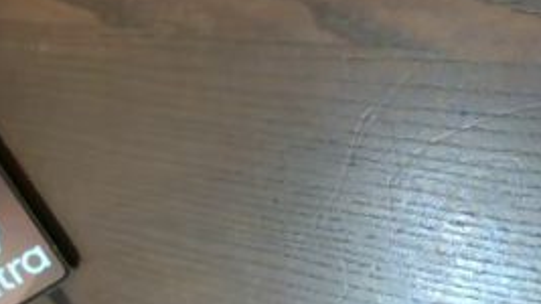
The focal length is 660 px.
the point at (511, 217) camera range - 19.1 centimetres
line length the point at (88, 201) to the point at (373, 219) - 11.9 centimetres
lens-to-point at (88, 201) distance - 26.8 centimetres
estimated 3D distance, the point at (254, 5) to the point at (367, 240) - 8.3 centimetres
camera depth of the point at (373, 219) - 21.2 centimetres
